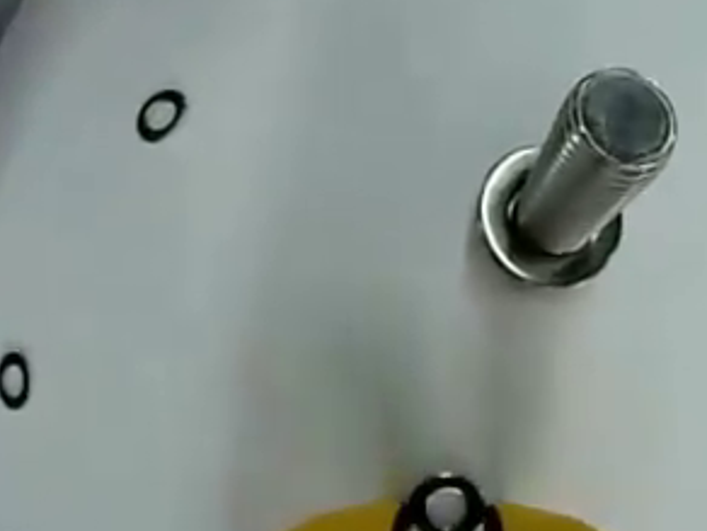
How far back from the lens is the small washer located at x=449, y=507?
11.6 centimeters.

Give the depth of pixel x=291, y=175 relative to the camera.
14.2 centimeters.

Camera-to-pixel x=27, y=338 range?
14.4 centimeters.

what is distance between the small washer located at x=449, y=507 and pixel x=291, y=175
9.7 centimeters.

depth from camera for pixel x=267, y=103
14.8 centimeters.

